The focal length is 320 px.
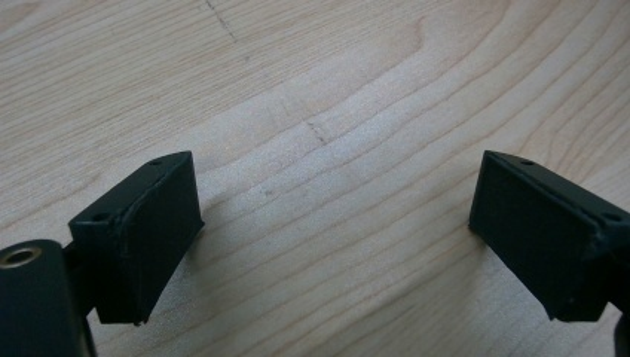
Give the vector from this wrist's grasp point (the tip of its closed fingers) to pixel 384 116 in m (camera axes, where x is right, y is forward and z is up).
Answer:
(0.015, 0.003, 0.029)

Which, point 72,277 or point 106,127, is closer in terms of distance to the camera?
point 72,277

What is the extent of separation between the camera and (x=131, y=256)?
0.062 m

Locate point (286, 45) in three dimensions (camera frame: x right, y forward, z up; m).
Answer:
(-0.011, 0.128, 0.053)

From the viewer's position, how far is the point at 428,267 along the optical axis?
9.6cm

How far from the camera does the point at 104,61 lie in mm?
123

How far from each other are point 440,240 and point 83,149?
121 mm

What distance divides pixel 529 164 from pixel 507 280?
1.44 inches

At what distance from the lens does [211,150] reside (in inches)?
4.29

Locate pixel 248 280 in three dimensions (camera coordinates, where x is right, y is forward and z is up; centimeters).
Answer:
(-1.9, 9.3, -3.0)

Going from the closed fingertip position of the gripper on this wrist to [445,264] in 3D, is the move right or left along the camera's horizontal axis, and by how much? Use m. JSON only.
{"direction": "right", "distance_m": 0.029}

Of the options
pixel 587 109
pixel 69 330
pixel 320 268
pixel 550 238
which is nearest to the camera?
pixel 69 330

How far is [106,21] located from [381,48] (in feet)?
0.371

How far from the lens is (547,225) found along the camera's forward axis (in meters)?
0.068

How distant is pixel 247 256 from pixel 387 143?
59 millimetres

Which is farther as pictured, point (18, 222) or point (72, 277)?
point (18, 222)

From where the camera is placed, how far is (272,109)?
0.116 m

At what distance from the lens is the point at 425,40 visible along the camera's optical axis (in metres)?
0.130

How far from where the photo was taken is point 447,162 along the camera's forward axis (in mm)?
109

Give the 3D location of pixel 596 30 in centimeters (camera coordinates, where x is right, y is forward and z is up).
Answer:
(11.9, 13.5, 6.2)

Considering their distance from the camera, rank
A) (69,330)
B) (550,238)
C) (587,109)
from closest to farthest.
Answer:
(69,330)
(550,238)
(587,109)

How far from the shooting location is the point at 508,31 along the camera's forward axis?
0.133 meters

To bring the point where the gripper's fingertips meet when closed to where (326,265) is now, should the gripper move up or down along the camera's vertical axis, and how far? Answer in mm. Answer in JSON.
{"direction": "down", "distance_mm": 19}

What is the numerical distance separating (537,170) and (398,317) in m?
0.052

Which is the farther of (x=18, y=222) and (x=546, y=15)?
(x=546, y=15)

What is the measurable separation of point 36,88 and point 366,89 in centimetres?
12.2

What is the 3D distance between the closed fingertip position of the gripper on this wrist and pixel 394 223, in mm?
20
